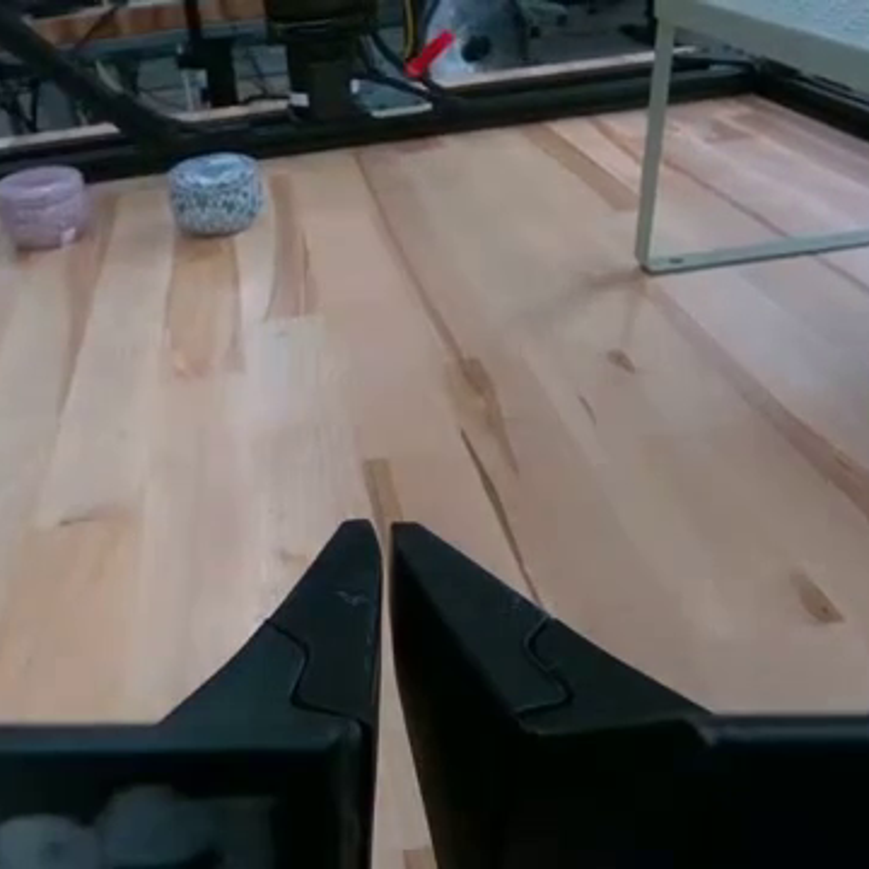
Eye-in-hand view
Prompt: The small round patterned dish at (216, 182) is fixed in place; which horizontal direction should the pale patterned holder at (39, 196) be shifted to reach it?
Response: right

Prompt: Robot gripper fingers open to 0.04 m: is the small round patterned dish at (216, 182) narrow enough to fit between them? Return a boolean.
Response: False

Prompt: Does the pale patterned holder at (39, 196) stay within the width that fits between gripper fingers opened to 0.08 m? Return a boolean.
Response: True

